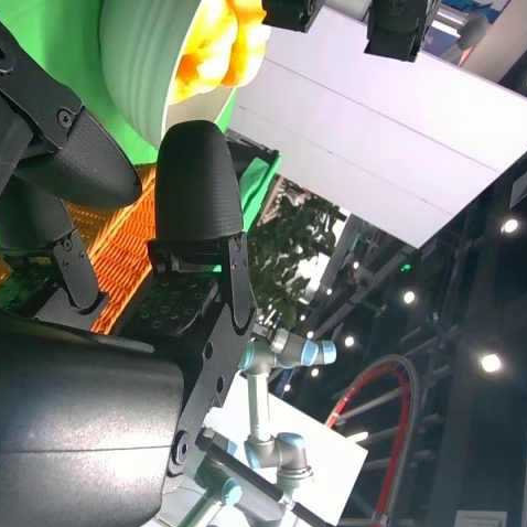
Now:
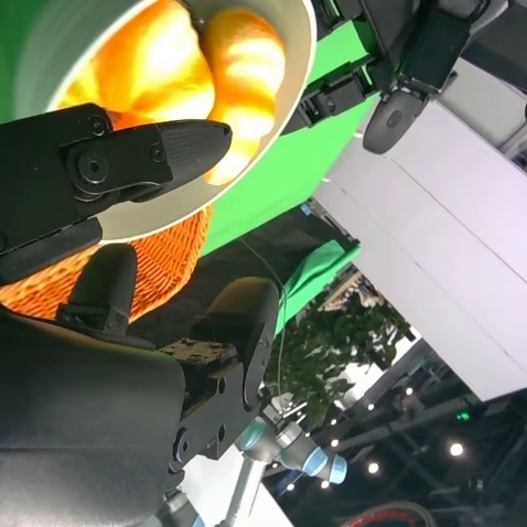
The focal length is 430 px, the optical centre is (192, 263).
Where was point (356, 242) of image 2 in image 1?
[275, 152]
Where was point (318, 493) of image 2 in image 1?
[311, 381]
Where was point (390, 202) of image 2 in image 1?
[286, 103]
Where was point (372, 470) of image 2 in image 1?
[348, 343]
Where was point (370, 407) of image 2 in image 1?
[329, 292]
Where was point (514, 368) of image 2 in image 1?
[433, 211]
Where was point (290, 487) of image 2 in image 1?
[286, 388]
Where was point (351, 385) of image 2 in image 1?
[307, 279]
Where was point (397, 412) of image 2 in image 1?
[352, 287]
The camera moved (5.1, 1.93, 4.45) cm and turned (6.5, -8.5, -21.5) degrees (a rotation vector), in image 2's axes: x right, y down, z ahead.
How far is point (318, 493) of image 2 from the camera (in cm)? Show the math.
Same point in image 1: (311, 381)
Lens distortion: small
Corrected for the turn = (311, 381) rotated by (-6.5, 8.5, 21.5) degrees = (321, 493)
Disparity in x = 321 - 318 = 3 px, too small to triangulate
Depth by eye ≈ 453.5 cm
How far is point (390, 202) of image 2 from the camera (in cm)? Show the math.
Same point in image 1: (286, 103)
Lens distortion: small
Corrected for the turn = (286, 103) rotated by (-6.5, 8.5, 21.5) degrees = (396, 206)
Disparity in x = 396 - 390 = 6 px, too small to triangulate
Depth by eye ≈ 248.7 cm
